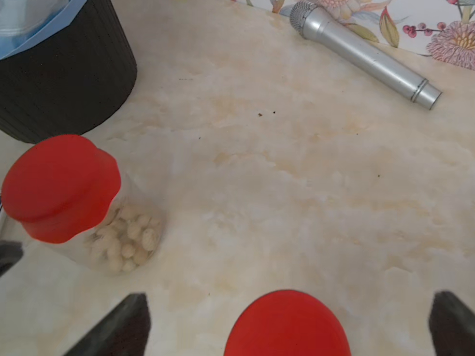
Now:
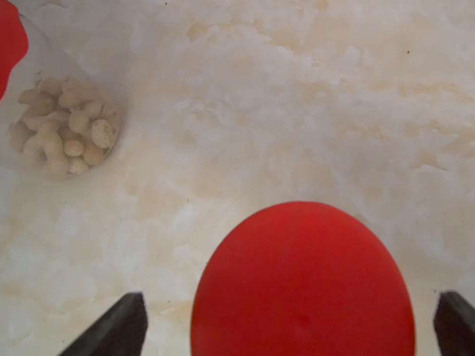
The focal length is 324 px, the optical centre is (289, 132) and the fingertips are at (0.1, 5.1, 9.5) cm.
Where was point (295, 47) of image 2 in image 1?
[294, 171]
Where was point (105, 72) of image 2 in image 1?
[152, 190]
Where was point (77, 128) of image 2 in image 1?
[132, 235]
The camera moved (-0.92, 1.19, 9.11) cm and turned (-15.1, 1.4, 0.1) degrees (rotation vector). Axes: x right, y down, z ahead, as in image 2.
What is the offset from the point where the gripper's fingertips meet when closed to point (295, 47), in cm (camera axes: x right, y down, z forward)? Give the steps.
In image 1: (294, 171)
Lens distortion: small, but non-square pixels can throw off triangulation
Estimated depth ~ 27.5 cm
Right of the camera ~ 0.6 cm
Down from the camera ~ -6.7 cm
From the fingertips = (right, down, depth) - fingertips = (0.6, -6.7, 27.5) - (0.1, 5.1, 9.5) = (0.5, -11.8, 18.0) cm
If I closed now, would that point be between the fingertips? no
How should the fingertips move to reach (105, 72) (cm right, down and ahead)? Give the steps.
In image 1: (152, 190)
Lens distortion: small
With the camera's turn undone = (152, 190) rotated by (15.1, -1.4, -0.1) degrees = (144, 104)
Disparity in x = 144 - 105 = 39 px
Pixels from centre = 144 - 289 = -145 px
Depth = (focal length * move right - pixels from centre * move ahead) / disparity = (324 * (-0.92) - (-145) * 9.11) / 39 = (-298.08 - (-1320.95)) / 39 = 1022.87 / 39 = 26.2 cm
Right of the camera ~ -14.9 cm
Down from the camera ~ -4.5 cm
From the fingertips = (right, down, depth) - fingertips = (-14.9, -4.5, 26.2) - (0.1, 5.1, 9.5) = (-15.0, -9.6, 16.7) cm
If I closed now, would that point be between the fingertips? no
